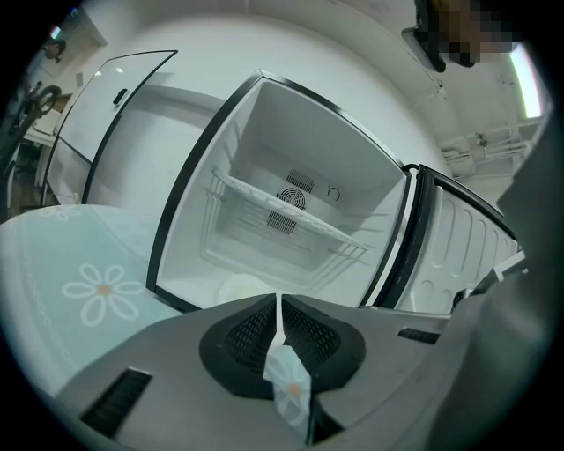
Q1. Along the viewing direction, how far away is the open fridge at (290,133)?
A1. The open fridge at (290,133) sits about 293 millimetres away.

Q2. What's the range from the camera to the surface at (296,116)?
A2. Maybe 235 millimetres.

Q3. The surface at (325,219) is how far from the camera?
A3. Somewhere near 432 millimetres.

